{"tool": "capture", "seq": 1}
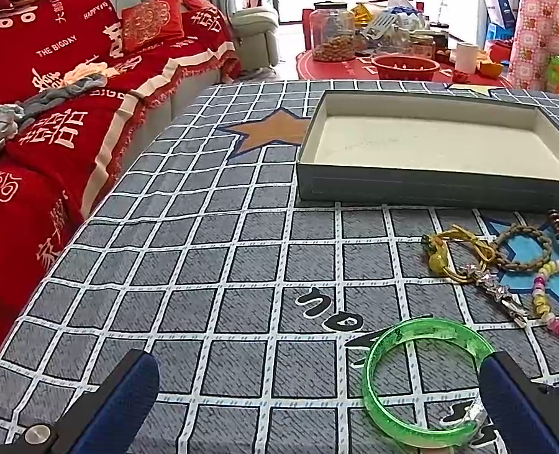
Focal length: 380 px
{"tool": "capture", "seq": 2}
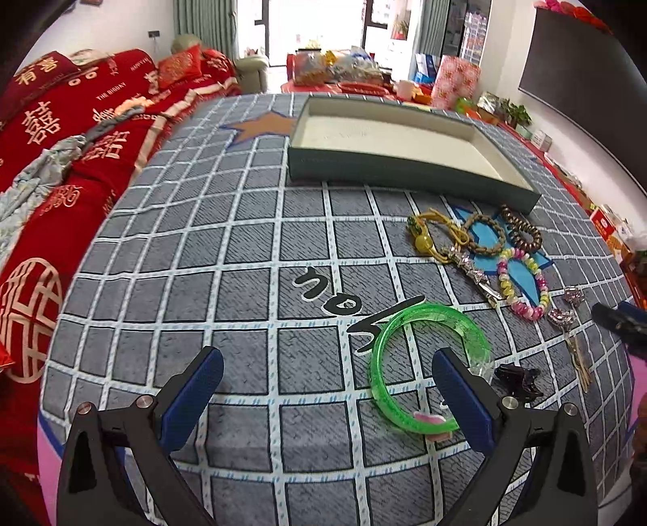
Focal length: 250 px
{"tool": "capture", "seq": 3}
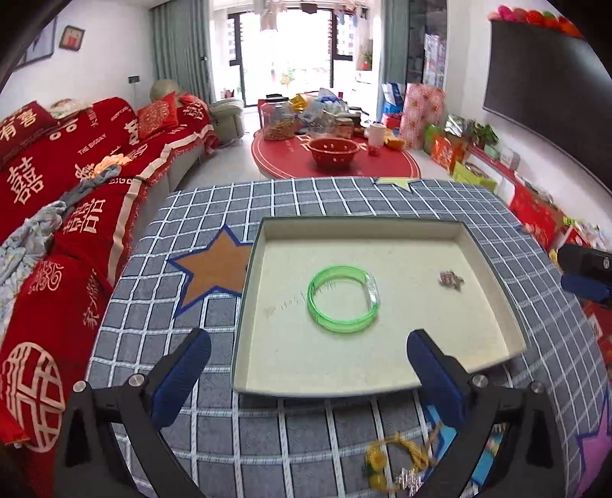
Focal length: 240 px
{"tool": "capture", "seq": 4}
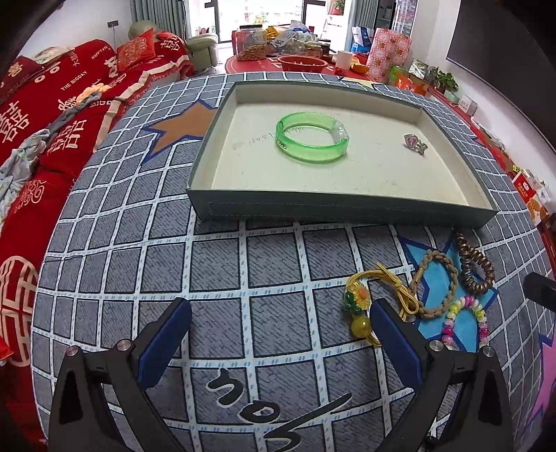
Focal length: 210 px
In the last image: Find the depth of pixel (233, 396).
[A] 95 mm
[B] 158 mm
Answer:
A
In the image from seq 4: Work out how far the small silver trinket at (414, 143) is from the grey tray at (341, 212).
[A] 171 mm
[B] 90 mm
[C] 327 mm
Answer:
A
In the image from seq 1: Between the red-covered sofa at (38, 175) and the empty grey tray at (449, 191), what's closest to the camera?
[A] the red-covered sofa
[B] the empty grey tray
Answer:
B
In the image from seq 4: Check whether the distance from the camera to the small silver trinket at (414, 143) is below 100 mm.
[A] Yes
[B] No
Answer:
B
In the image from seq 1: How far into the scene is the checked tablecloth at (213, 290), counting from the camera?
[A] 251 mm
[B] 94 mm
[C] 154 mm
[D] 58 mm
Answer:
A
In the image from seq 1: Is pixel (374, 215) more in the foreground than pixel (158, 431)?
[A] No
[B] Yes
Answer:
A
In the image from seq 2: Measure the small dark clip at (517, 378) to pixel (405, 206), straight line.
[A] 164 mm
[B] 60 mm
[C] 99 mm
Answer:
A
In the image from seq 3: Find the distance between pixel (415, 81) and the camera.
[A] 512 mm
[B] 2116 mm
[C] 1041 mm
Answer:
B
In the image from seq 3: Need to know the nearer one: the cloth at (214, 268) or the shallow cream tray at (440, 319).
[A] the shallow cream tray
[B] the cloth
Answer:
A
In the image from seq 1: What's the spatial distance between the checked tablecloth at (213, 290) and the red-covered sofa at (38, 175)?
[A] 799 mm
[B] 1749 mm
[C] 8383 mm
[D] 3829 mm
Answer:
A
